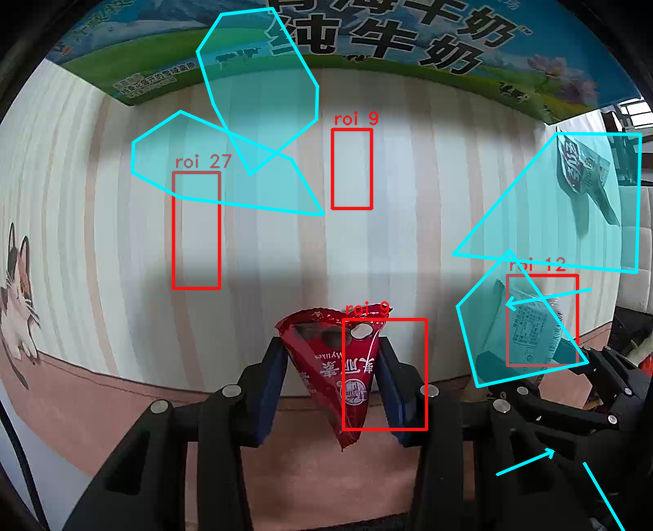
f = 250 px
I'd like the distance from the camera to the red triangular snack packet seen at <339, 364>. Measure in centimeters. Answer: 9.5 cm
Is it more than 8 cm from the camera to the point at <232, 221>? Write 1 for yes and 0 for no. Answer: 1
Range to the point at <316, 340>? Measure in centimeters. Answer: 10.1 cm
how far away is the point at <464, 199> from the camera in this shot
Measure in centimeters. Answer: 12.3 cm
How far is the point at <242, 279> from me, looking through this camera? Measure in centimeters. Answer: 11.9 cm
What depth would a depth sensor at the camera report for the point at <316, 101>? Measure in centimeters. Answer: 10.6 cm
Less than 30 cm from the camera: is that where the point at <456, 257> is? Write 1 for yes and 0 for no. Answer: 1
